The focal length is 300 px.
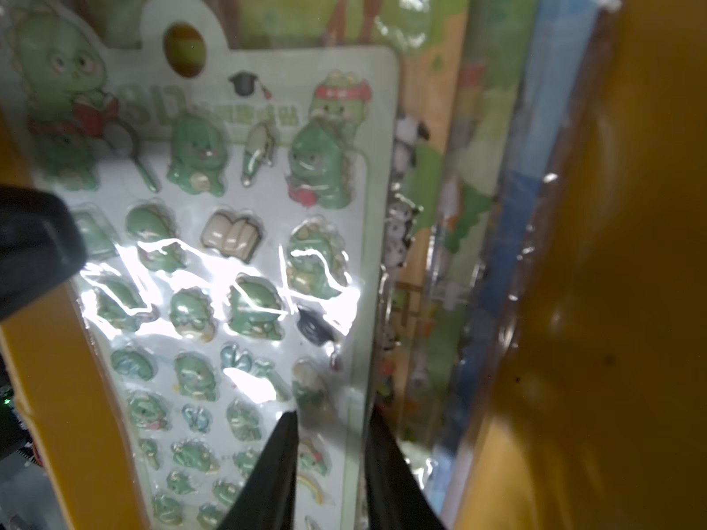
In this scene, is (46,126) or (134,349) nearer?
(46,126)

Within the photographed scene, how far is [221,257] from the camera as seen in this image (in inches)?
3.09

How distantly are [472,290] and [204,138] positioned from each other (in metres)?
0.072

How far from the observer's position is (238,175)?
2.68 inches

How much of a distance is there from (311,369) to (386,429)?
2.6 centimetres

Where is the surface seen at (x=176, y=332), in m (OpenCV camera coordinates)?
(-0.055, 0.019, 0.088)

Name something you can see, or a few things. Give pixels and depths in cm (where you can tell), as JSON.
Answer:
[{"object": "top green sheet", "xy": [243, 229], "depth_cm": 7.5}, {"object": "box wall", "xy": [656, 275]}]

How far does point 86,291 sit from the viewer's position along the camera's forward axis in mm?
85

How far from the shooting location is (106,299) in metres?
0.086

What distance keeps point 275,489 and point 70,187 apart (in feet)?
0.288

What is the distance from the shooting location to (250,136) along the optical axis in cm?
6.5

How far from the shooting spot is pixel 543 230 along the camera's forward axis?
0.227 ft

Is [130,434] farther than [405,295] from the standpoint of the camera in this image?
Yes

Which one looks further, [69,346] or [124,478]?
[124,478]

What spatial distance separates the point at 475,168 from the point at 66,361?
0.123 metres

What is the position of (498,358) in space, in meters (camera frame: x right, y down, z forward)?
(0.038, 0.023, 0.081)

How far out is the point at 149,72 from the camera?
63mm

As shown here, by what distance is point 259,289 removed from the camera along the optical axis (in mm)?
81
